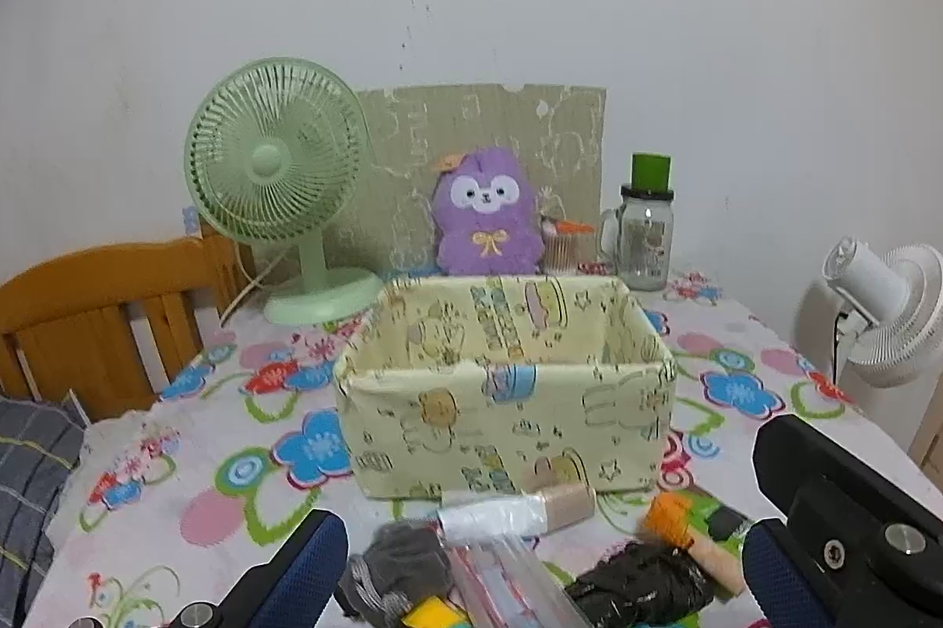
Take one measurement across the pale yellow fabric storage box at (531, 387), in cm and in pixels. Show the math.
Real size ~ 18.8 cm
Opposite edges: (335, 389), (674, 386)
Apparent size = sqrt((674 - 335)**2 + (389 - 386)**2) = 339 px
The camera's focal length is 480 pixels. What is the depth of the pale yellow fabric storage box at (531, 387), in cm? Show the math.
Distance = focal length * real size / apparent size = 480 * 18.8 / 339 = 26.6 cm
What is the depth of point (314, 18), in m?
0.48
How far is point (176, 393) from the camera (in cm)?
39.4
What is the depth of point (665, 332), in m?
0.52
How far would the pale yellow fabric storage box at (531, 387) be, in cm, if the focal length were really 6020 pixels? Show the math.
Distance = focal length * real size / apparent size = 6020 * 18.8 / 339 = 333.9 cm
